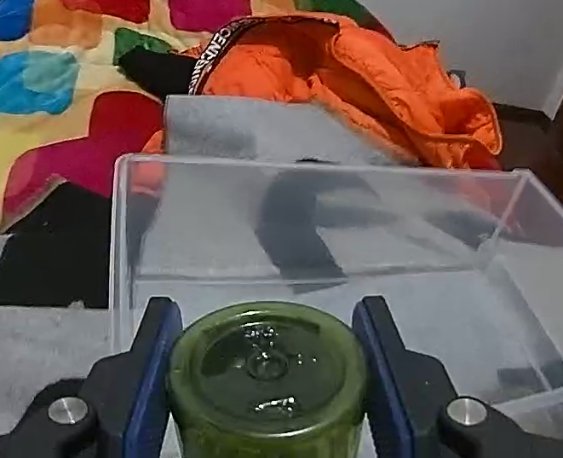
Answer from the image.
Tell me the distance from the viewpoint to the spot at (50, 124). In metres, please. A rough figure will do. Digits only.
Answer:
0.54
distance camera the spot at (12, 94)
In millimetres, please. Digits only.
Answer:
566
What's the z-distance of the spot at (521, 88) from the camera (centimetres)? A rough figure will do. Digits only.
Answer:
229
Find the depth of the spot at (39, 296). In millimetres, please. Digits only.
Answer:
262
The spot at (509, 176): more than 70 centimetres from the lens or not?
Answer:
No.
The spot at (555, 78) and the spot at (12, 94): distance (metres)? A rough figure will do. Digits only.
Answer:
2.51
